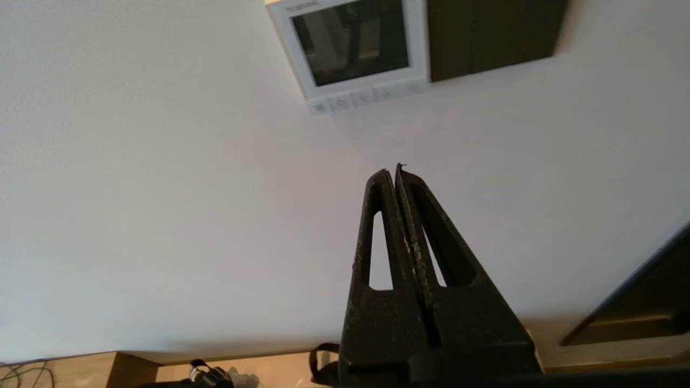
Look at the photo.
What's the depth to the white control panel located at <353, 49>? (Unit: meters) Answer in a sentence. Measured from the camera, the white control panel located at <353, 49> is 0.242 m away.
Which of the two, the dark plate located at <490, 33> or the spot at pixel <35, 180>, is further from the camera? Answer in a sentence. Of the dark plate located at <490, 33> and the spot at pixel <35, 180>, the one sitting further away is the spot at pixel <35, 180>.
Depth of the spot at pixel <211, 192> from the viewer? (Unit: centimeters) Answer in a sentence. In camera coordinates, the spot at pixel <211, 192> has a depth of 35.2 cm.
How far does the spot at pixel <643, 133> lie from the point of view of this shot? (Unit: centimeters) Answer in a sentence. From where the picture was taken, the spot at pixel <643, 133> is about 30.5 cm away.
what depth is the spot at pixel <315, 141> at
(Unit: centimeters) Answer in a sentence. The estimated depth of the spot at pixel <315, 141> from the camera is 30.7 cm.
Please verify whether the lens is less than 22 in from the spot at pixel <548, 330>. no
